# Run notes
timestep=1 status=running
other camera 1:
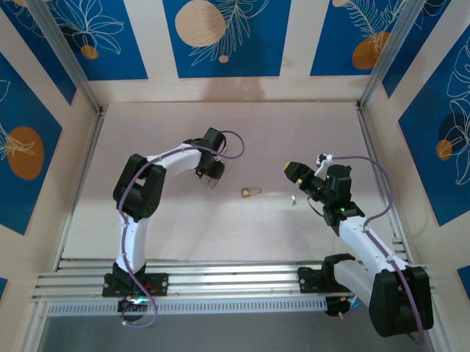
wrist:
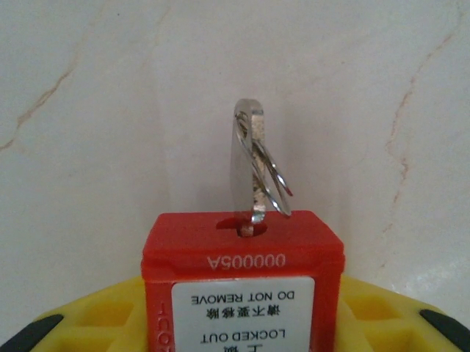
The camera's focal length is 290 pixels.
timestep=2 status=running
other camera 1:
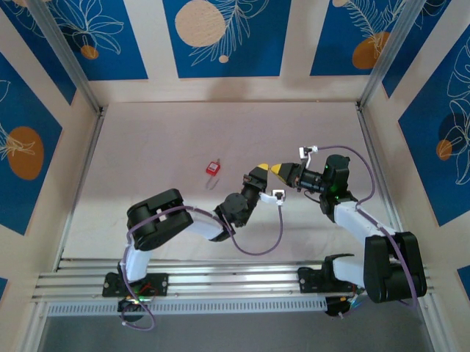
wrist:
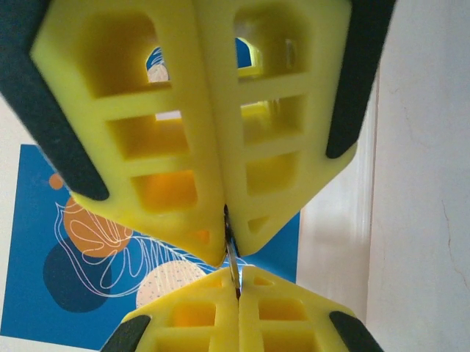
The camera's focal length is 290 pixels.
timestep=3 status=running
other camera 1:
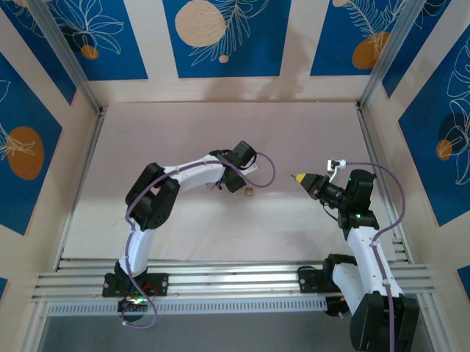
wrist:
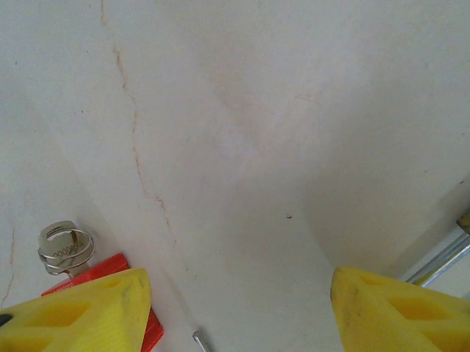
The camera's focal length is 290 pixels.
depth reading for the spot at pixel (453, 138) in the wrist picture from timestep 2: 296 millimetres.
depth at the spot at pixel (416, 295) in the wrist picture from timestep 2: 348 millimetres.
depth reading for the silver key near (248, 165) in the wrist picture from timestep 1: 66 millimetres.
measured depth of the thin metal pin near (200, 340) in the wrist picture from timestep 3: 128 millimetres.
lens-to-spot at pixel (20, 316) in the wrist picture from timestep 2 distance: 586 millimetres.
